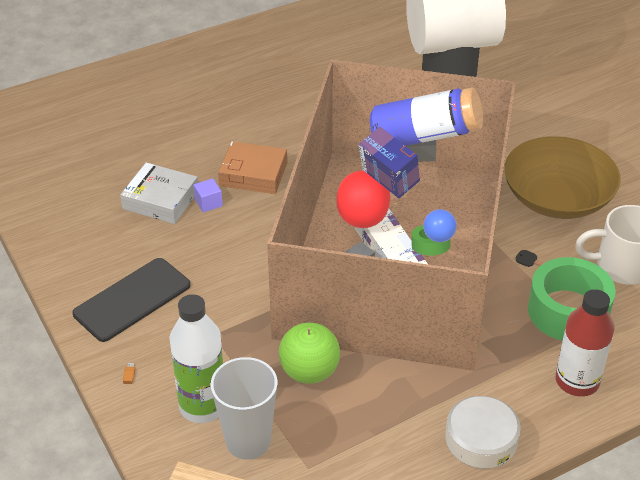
Prompt: Can you tell how far the ball at (440, 225) is from the camera? Tell me briefly.
Response: Looks like 4.9 feet.

Prompt: what is distance between point (612, 464) and the block at (208, 195)
Tell me briefly.
Response: I'd say 3.6 feet.

Prompt: how far between the key at (527, 258) and the ball at (440, 225)
Tell me briefly.
Response: approx 0.6 feet

Prompt: What's the distance from my viewpoint to the key at (527, 258)? Tell me briefly.
Response: 5.2 feet, roughly.

Prompt: I'd like the distance from the camera to the block at (208, 195). Tell me briefly.
Response: 5.4 feet.

Prompt: Quick check: how far is point (296, 84) from the box at (253, 167)? Tell me briefly.
Response: ~0.8 feet

Prompt: At what distance from the camera does the box at (253, 167) appear? Tell me briefly.
Response: The depth is 5.6 feet.

